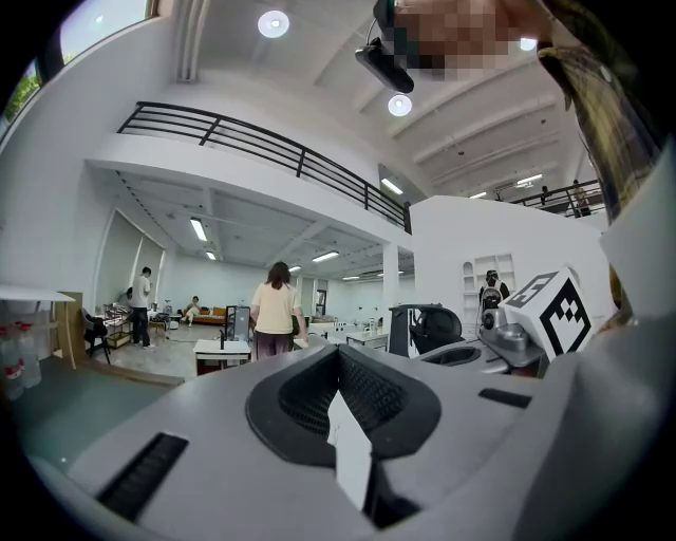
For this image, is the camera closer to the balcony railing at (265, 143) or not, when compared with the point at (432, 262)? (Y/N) Y
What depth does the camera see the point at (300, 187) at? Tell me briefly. The z-distance from the camera to the point at (300, 187) is 7.1 ft.
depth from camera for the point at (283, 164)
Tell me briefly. Along the camera's viewing axis, the point at (283, 164) is 7.3 ft out.
